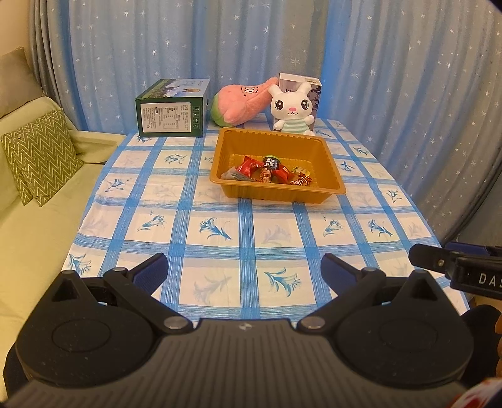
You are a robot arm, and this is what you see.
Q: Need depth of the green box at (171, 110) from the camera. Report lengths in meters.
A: 0.616 m
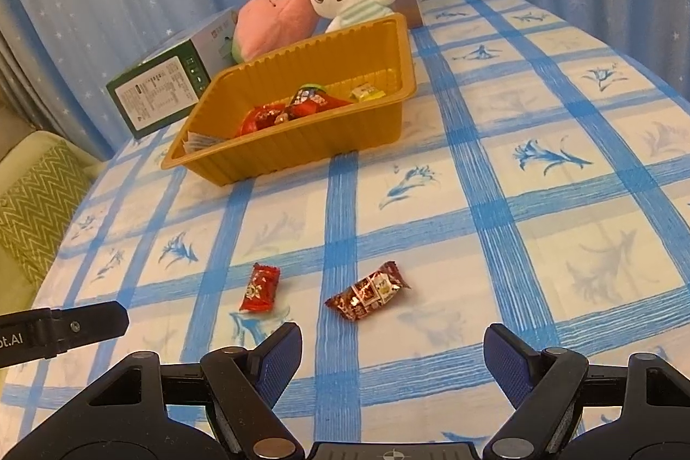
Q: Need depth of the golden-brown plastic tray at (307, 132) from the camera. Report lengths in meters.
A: 0.363 m
